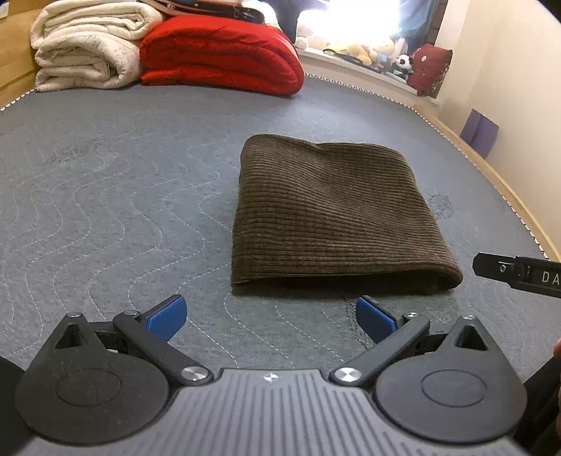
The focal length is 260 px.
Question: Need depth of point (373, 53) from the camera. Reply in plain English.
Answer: Looks like 124.7 cm.

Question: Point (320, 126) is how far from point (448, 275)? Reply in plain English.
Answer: Somewhere around 53.8 cm.

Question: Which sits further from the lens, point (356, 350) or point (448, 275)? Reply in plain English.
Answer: Looks like point (448, 275).

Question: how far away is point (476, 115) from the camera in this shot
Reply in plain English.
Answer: Roughly 99.4 cm from the viewpoint.

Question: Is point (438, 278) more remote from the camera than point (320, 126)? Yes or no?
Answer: no

